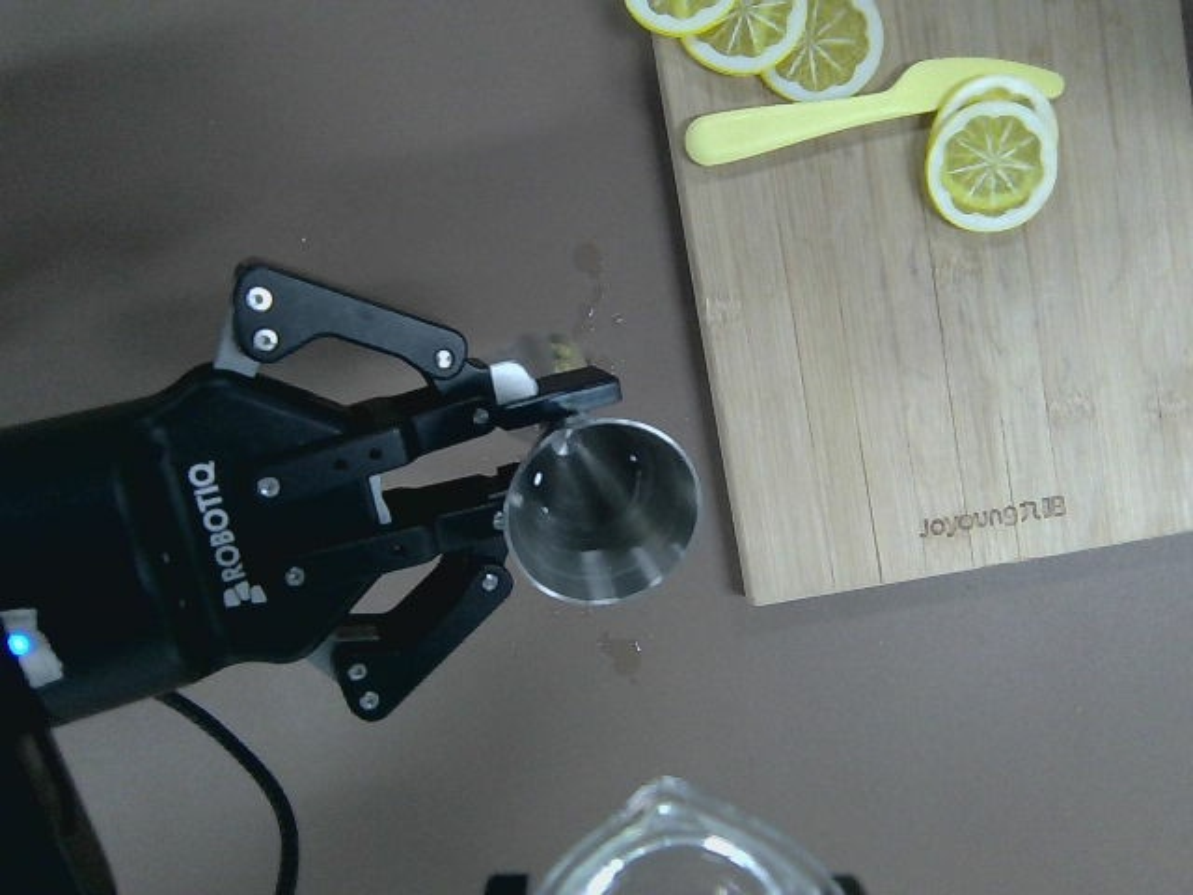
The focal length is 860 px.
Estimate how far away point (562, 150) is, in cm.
41.3
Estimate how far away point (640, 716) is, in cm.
43.9
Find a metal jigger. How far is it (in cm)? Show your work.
Pixel: (603, 502)
Edge pixels: (506, 510), (698, 510)
Apparent size = 698 − 506 = 192 px
Physical size ≈ 4.7 cm
Depth = focal length × physical size ÷ apparent size = 860 × 4.7 ÷ 192 = 21.1 cm
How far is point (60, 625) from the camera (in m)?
0.193
